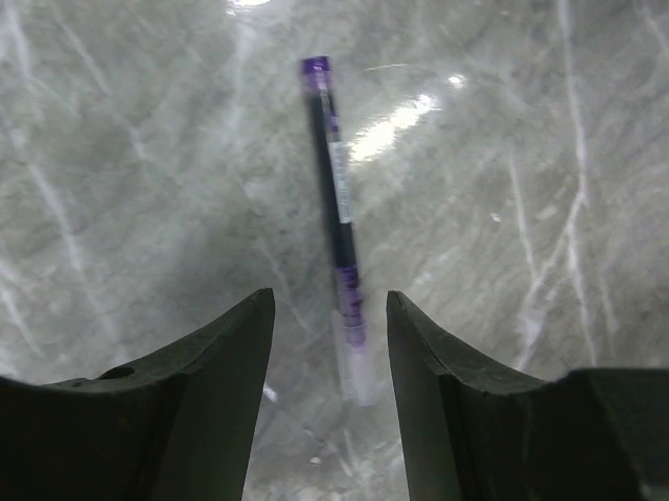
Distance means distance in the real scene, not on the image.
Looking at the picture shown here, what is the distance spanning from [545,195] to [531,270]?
0.034 metres

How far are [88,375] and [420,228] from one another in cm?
15.0

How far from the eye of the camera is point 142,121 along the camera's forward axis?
5.59 inches

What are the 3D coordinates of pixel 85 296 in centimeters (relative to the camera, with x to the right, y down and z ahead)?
(-10.0, 1.9, 15.8)

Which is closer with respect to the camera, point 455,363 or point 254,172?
point 455,363

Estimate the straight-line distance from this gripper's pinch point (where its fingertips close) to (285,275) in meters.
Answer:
0.026

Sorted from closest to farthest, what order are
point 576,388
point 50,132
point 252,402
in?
point 576,388 → point 252,402 → point 50,132

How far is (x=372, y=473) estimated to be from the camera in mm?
207

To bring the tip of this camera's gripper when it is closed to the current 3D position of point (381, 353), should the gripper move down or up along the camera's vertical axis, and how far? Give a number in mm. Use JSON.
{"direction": "down", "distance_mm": 29}

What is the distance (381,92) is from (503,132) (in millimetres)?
52

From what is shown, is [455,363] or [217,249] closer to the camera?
[455,363]

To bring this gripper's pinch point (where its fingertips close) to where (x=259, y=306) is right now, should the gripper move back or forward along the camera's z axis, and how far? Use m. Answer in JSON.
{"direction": "back", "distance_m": 0.023}

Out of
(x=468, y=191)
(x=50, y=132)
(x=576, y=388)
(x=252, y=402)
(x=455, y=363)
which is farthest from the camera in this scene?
(x=468, y=191)

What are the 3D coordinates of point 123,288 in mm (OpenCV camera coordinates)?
(-85, 16, 160)

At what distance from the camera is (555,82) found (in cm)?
15.8

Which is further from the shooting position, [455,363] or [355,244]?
[355,244]

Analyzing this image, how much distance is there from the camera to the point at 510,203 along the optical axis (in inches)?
6.73

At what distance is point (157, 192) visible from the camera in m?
0.150

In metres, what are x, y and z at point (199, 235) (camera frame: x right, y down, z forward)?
(-0.055, -0.005, 0.157)

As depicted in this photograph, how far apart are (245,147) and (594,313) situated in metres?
0.176

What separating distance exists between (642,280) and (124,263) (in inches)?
9.00

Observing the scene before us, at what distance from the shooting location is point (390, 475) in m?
0.209

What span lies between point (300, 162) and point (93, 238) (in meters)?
0.082

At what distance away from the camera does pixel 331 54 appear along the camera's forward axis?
5.66 inches

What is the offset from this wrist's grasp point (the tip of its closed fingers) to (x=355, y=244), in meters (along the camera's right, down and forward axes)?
(0.011, -0.020, 0.018)

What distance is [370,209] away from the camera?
6.43 inches

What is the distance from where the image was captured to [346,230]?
0.163m
